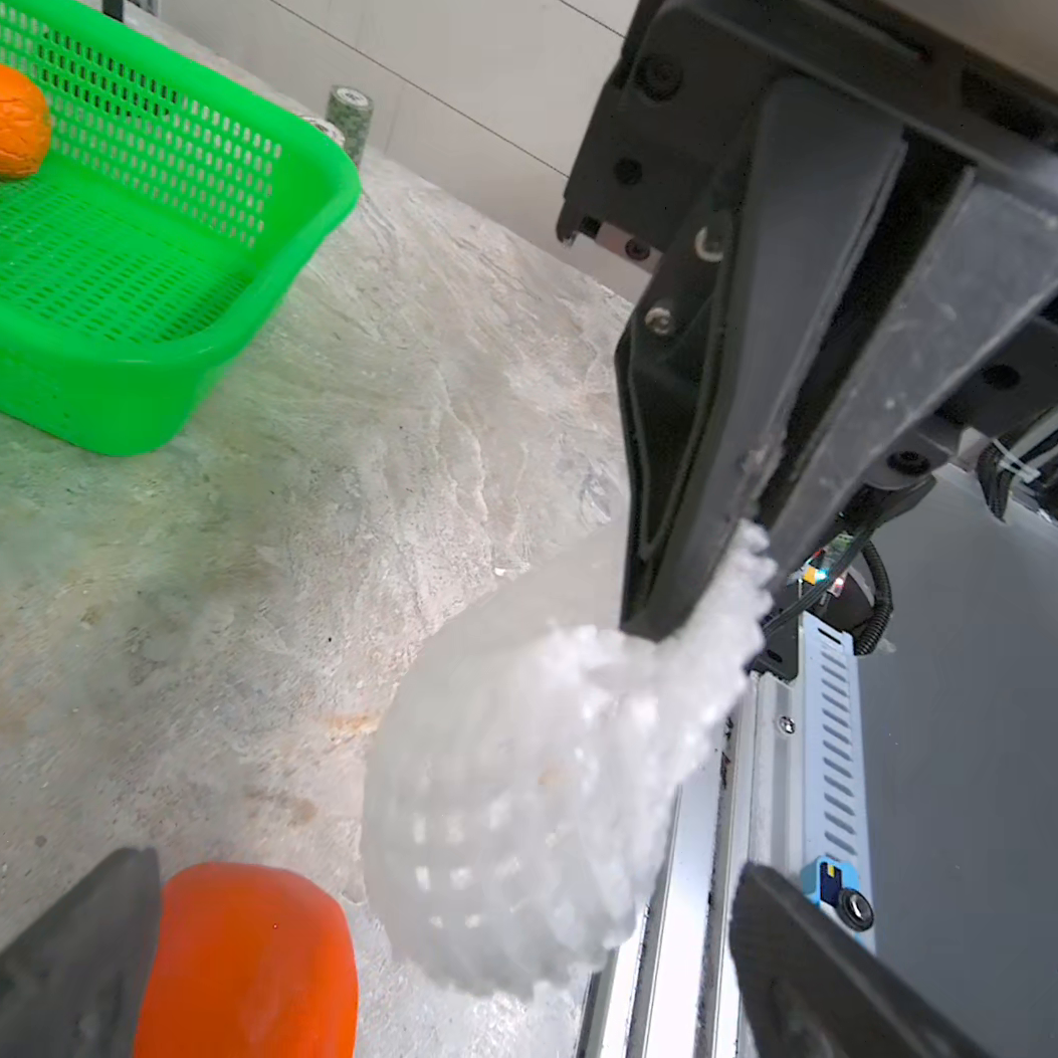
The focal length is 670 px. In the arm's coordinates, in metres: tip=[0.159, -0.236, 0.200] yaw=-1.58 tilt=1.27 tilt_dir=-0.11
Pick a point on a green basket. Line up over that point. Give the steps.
Green basket: at (136, 256)
Spot straight below the gripper: (309, 1016)
Error right in the picture ≈ -0.161 m
Error up in the picture ≈ 0.379 m
Picture right, in the arm's axes = (cos(yaw), sin(yaw)) = (cos(-1.58), sin(-1.58)) = (-0.009, -1.000)
Picture up, in the arm's axes = (-sin(yaw), cos(yaw)) = (1.000, -0.009)
Move = error right × picture right + error up × picture up = -0.161 × (-0.009, -1.000) + 0.379 × (1.000, -0.009) = (0.380, 0.158) m
New position = tip + move = (0.159, -0.236) + (0.380, 0.158) = (0.539, -0.078) m
Distance to move = √(0.380² + 0.158²) = 0.412 m
Already lined up (within 0.02 m)? 0.412 ≥ 0.02, so no
